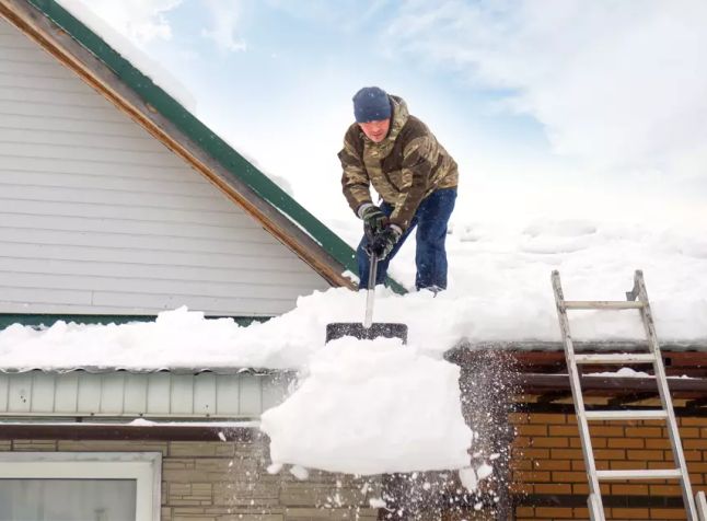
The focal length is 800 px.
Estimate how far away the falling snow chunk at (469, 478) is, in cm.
428.1
